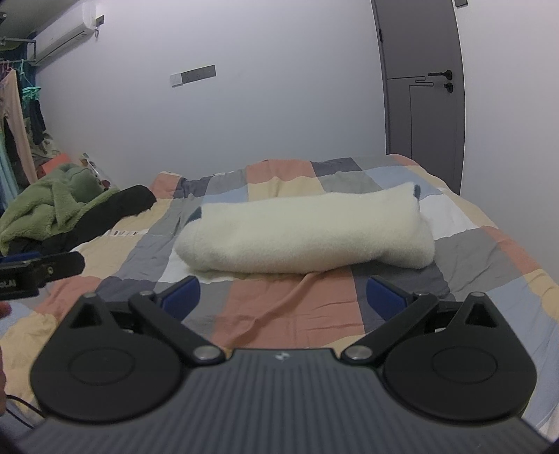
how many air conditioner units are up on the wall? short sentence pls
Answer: There is one air conditioner unit on the wall.
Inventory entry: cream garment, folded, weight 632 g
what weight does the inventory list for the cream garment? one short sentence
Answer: The inventory lists it at 632 g.
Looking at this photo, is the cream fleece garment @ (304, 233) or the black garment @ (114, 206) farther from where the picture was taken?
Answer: black garment
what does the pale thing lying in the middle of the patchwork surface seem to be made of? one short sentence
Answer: It seems to be made of soft fabric.
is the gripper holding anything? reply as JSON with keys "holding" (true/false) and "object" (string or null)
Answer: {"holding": false, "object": null}
